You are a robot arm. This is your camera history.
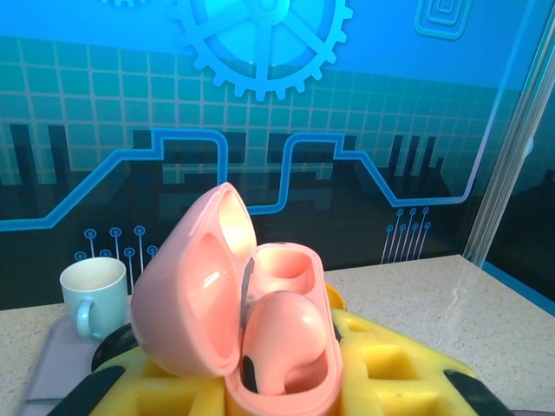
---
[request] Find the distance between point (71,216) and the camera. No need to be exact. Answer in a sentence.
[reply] It's 52 centimeters away.
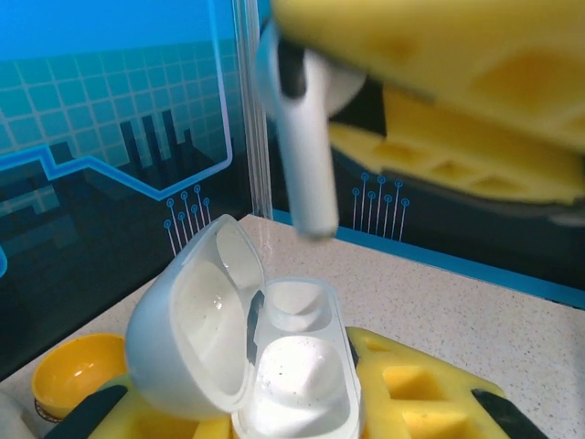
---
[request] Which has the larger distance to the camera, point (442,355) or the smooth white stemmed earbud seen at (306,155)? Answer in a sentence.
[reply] Point (442,355) is the farther one.
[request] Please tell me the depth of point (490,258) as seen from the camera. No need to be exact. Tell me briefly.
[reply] Estimated at 69 centimeters.
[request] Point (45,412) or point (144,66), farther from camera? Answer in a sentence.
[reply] It would be point (144,66).
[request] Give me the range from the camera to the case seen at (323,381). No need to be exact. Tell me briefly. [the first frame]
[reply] 6 centimeters, roughly.
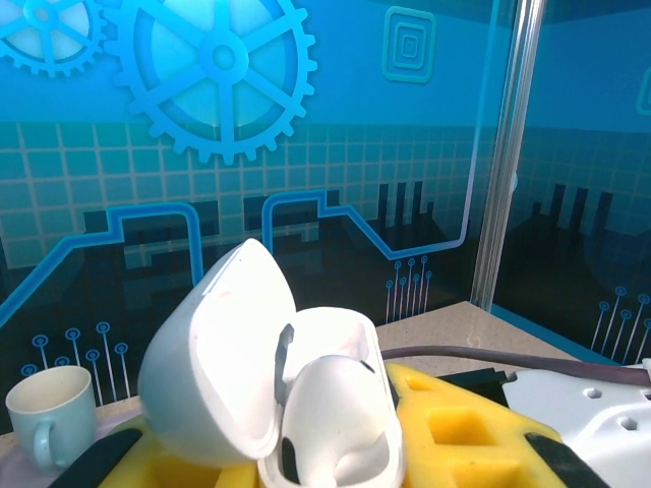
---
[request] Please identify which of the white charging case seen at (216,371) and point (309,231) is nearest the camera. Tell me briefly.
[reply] Going with the white charging case seen at (216,371).
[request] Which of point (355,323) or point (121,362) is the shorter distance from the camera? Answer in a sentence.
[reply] That would be point (355,323).
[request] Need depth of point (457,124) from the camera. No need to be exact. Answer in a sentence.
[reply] It's roughly 79 centimeters from the lens.
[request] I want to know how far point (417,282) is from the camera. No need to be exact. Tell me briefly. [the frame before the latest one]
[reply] Approximately 65 centimeters.
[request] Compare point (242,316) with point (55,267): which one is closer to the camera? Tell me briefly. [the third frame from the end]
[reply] Point (242,316).
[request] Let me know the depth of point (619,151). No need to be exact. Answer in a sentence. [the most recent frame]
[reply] That's 69 centimeters.
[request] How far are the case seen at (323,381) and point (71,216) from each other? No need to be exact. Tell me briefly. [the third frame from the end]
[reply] About 56 centimeters apart.
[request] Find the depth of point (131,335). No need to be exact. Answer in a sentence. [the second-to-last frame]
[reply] The depth is 5 centimeters.
